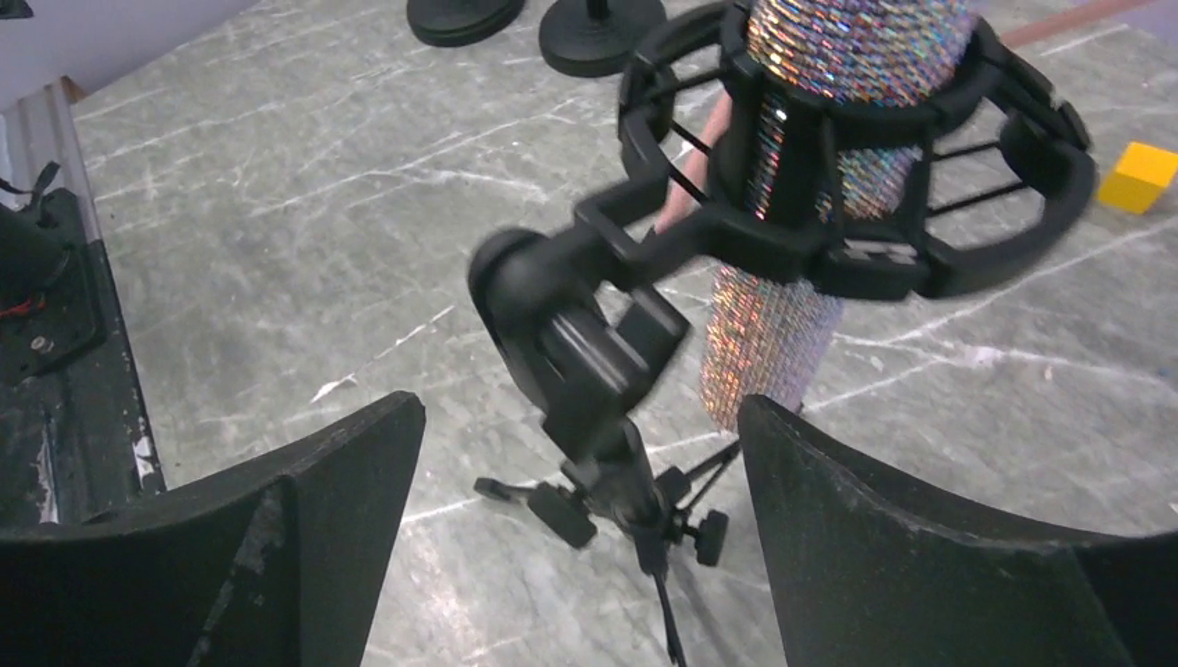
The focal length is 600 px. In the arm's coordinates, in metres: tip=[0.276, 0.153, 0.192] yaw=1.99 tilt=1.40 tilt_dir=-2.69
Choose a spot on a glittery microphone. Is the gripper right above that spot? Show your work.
Glittery microphone: pixel (852, 49)
Where the gripper would land: (576, 406)
Gap right in the image ≈ 0.062 m
Gap up in the image ≈ 0.035 m
Image right, in the arm's axes = (cos(yaw), sin(yaw)) = (cos(1.99), sin(1.99)) = (-0.407, 0.913)
Image up, in the arm's axes = (-sin(yaw), cos(yaw)) = (-0.913, -0.407)
Move = gap right × image right + gap up × image up = 0.062 × (-0.407, 0.913) + 0.035 × (-0.913, -0.407) = (-0.057, 0.042) m
Goal = tip + move = (0.276, 0.153) + (-0.057, 0.042) = (0.219, 0.195) m
Length of the move = √((-0.057)² + 0.042²) = 0.071 m
Lined up (within 0.02 m)? 0.071 ≥ 0.02, so no
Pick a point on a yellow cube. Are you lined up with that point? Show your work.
Yellow cube: pixel (1139, 179)
Where the gripper would land: (576, 406)
Gap right in the image ≈ 0.280 m
Gap up in the image ≈ 0.181 m
Image right, in the arm's axes = (cos(yaw), sin(yaw)) = (cos(1.99), sin(1.99)) = (-0.407, 0.913)
Image up, in the arm's axes = (-sin(yaw), cos(yaw)) = (-0.913, -0.407)
Move = gap right × image right + gap up × image up = 0.280 × (-0.407, 0.913) + 0.181 × (-0.913, -0.407) = (-0.279, 0.182) m
Goal = tip + move = (0.276, 0.153) + (-0.279, 0.182) = (-0.003, 0.335) m
Length of the move = √((-0.279)² + 0.182²) = 0.333 m
Lined up (within 0.02 m)? 0.333 ≥ 0.02, so no
